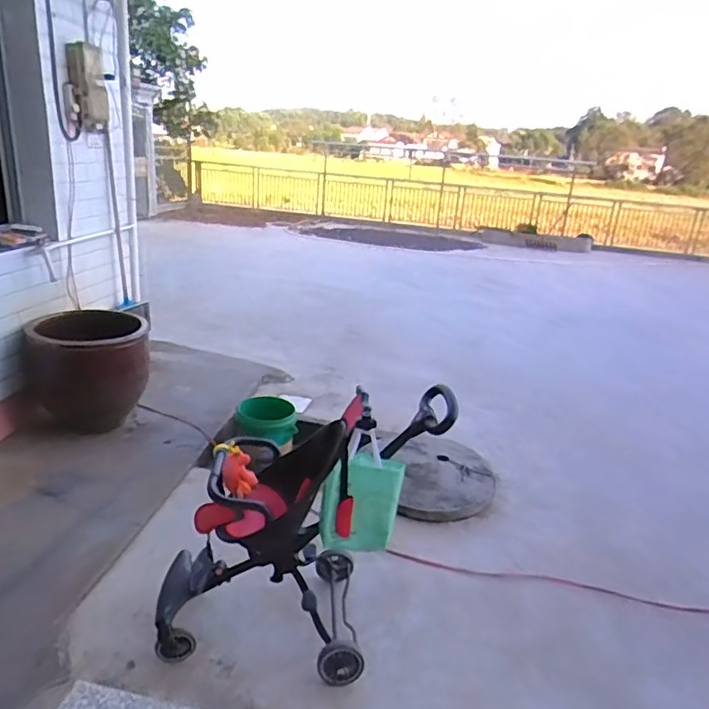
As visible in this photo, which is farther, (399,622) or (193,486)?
(193,486)

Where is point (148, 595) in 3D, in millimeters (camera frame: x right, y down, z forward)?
(-759, 898, 2062)

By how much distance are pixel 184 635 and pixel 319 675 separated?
1.514 feet

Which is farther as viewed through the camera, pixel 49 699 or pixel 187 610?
pixel 187 610

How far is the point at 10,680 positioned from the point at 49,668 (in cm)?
11.4

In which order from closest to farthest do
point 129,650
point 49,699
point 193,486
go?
point 49,699, point 129,650, point 193,486

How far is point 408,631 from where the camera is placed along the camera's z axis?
2.006 meters

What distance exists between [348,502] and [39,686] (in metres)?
1.097

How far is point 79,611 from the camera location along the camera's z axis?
6.524 feet

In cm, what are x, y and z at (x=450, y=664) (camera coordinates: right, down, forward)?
(33.1, 107.5, 193.0)

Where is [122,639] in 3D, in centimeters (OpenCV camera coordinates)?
(-78.6, 97.6, 190.2)

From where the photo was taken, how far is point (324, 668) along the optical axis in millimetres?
1775

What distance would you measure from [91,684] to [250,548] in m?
0.588

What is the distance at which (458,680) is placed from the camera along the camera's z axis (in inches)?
74.83

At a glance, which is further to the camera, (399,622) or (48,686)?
(399,622)

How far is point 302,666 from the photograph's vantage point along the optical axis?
6.024 ft

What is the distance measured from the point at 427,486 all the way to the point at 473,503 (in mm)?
257

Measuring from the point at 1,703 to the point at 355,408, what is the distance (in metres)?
1.362

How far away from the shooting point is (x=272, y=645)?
6.264 feet

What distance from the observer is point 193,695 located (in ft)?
5.687

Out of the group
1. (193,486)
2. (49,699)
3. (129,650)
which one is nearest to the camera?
(49,699)

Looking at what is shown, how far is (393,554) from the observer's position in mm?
2311

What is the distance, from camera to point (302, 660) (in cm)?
186.1
